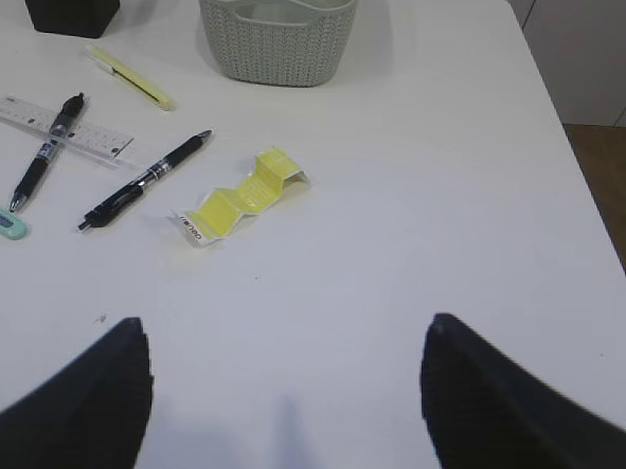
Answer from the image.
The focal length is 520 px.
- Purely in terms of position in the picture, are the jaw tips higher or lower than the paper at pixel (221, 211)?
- Lower
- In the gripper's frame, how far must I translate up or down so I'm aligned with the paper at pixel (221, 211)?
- 9.3 cm down
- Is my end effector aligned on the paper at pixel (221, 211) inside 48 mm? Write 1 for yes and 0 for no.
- 0
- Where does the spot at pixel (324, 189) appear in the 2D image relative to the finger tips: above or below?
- Above
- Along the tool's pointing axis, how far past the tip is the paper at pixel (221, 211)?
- Approximately 28.7 cm
